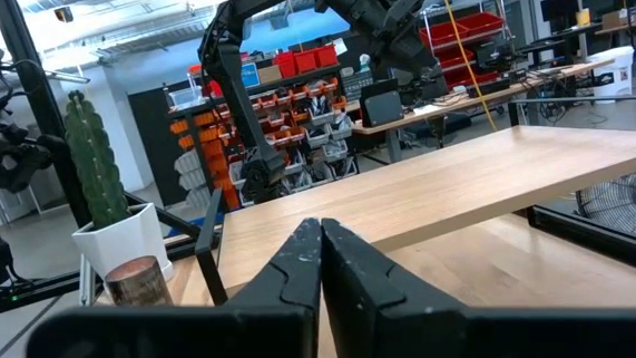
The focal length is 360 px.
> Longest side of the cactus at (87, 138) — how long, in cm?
approximately 23.5 cm
